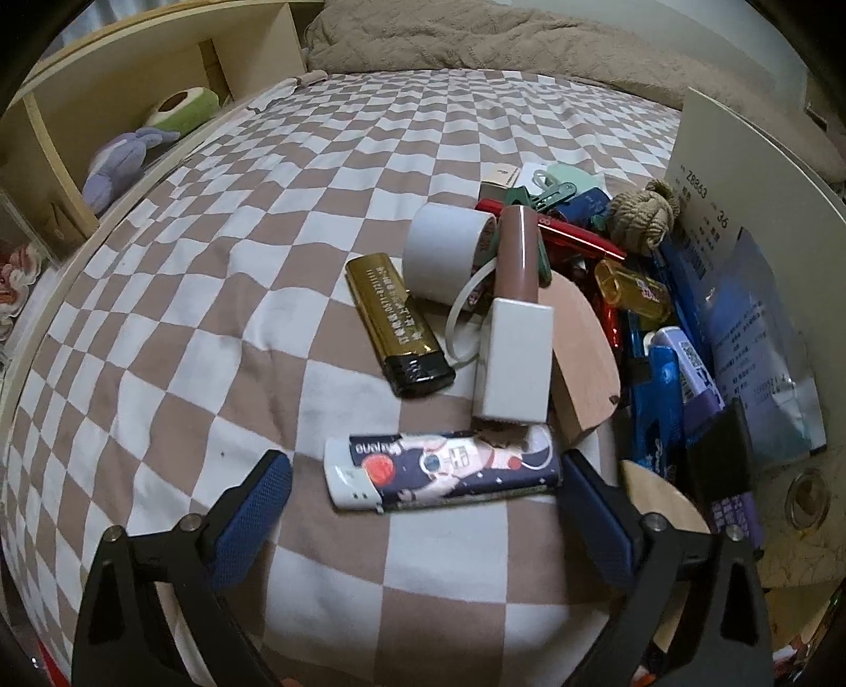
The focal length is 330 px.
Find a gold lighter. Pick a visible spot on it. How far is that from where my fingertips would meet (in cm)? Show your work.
Where the fingertips would meet: pixel (419, 447), depth ≈ 13.1 cm
Gold lighter: pixel (415, 365), depth ≈ 12.3 cm
Forward = object depth - fingertip depth = 12.3 - 13.1 = -0.8 cm
Right of the fingertips ≈ -0.1 cm
Down from the fingertips ≈ -3.4 cm
Distance = √(forward² + right² + down²) = √((-0.8)² + (-0.1)² + (-3.4)²) = 3.5 cm
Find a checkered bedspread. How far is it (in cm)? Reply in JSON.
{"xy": [210, 340], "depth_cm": 13.9}
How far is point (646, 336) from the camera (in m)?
0.124
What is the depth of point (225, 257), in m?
0.174
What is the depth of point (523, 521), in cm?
9.7
